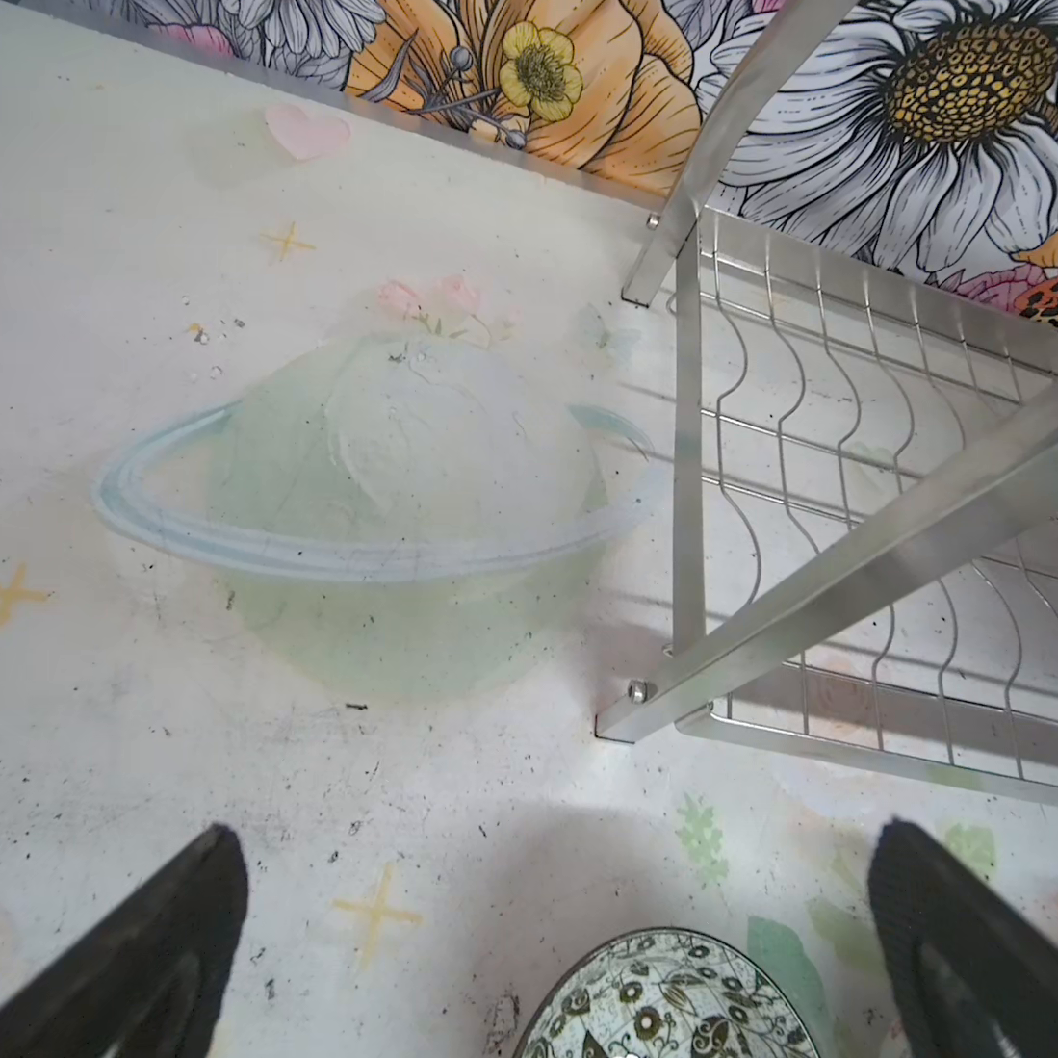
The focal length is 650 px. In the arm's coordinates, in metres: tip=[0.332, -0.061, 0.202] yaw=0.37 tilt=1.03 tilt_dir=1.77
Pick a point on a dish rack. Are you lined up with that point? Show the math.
Dish rack: at (872, 605)
Where the gripper would land if lowered straight down: (423, 899)
Gap right in the picture ~ 0.086 m
Gap up in the picture ~ 0.057 m
Picture right, in the arm's axes = (cos(yaw), sin(yaw)) = (cos(0.37), sin(0.37)) = (0.932, 0.362)
Picture up, in the arm's axes = (-sin(yaw), cos(yaw)) = (-0.362, 0.932)
Move = gap right * picture right + gap up * picture up = 0.086 * (0.932, 0.362) + 0.057 * (-0.362, 0.932) = (0.060, 0.084) m
Target = tip + move = (0.332, -0.061) + (0.060, 0.084) = (0.392, 0.023) m
Length of the move = sqrt(0.060**2 + 0.084**2) = 0.103 m
Lined up (within 0.02 m)? 0.103 >= 0.02, so no
